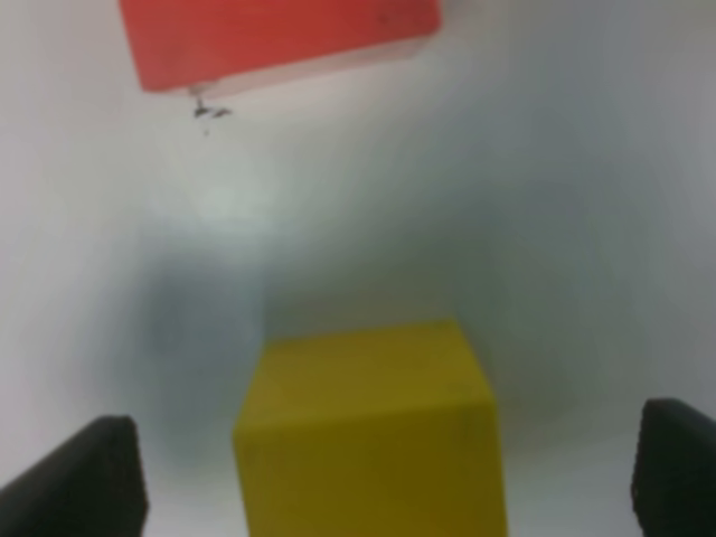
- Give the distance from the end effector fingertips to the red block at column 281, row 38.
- About 69 mm
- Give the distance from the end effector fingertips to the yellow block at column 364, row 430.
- About 19 mm
